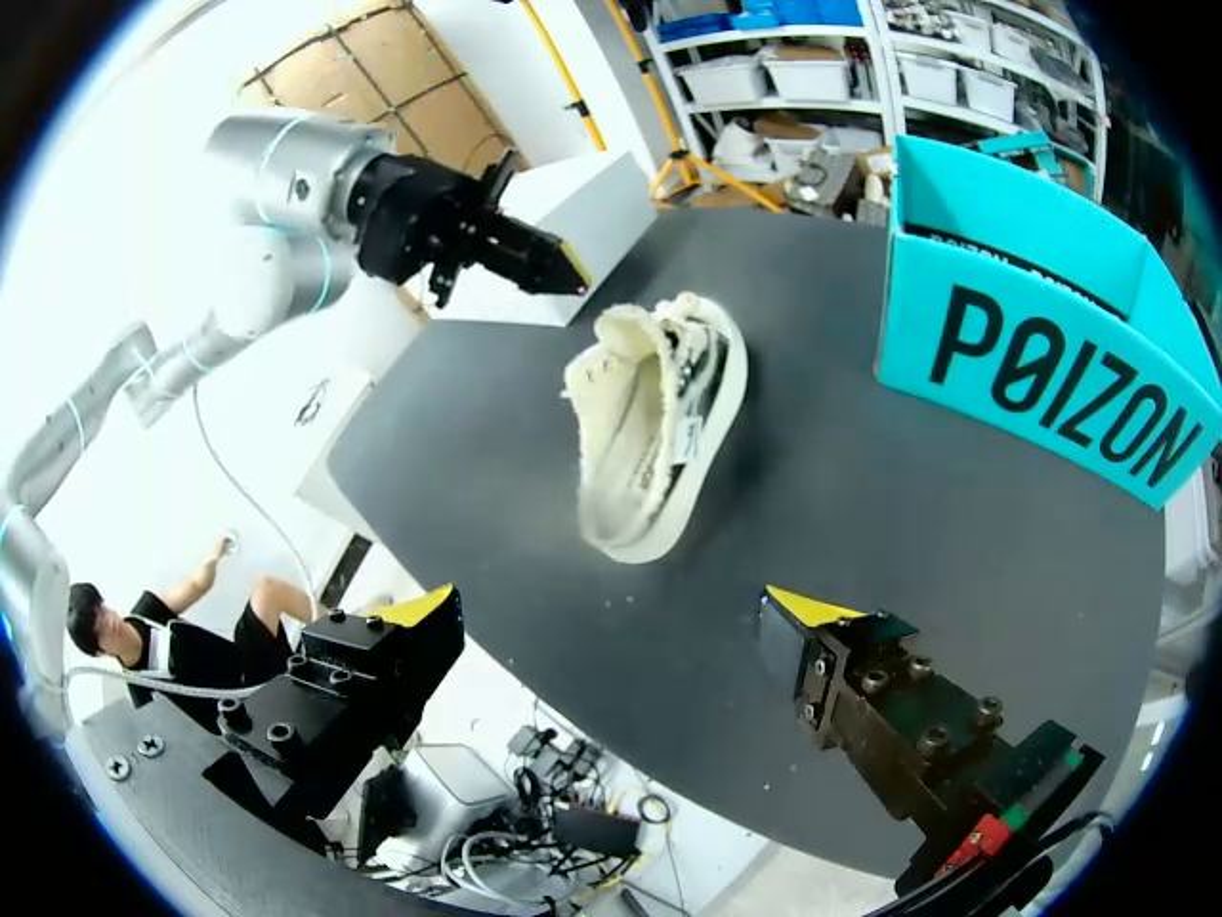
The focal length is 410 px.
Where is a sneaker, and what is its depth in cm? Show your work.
Location: (642, 421)
Edges: (566, 386), (714, 454)
Span in pixels = sqrt((714 - 566)^2 + (454 - 386)^2) = 163 px
Physical span ≈ 12.4 cm
Depth = focal length * physical span / span in pixels = 410 * 12.4 / 163 = 31.2 cm
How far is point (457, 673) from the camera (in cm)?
105.9
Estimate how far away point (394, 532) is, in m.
0.440
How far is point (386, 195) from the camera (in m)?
0.166
